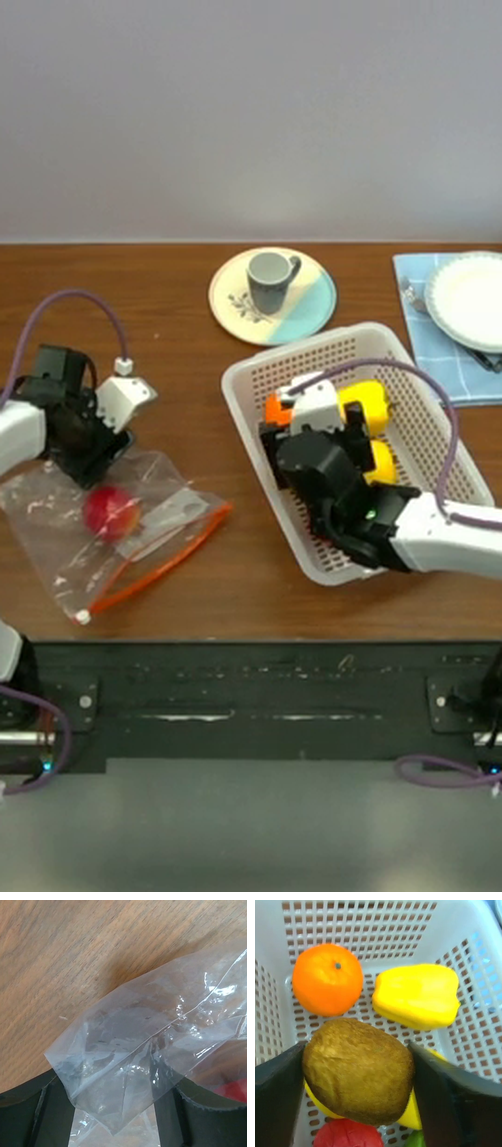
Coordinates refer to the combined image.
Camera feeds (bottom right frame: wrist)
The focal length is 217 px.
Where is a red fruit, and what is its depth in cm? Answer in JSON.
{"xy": [346, 1137], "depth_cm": 18.1}
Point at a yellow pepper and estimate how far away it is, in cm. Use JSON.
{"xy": [416, 995], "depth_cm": 22.8}
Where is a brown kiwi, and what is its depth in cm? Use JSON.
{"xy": [357, 1069], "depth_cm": 10.7}
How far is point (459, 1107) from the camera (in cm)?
7.4
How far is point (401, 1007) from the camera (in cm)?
23.2
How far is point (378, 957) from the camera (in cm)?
28.2
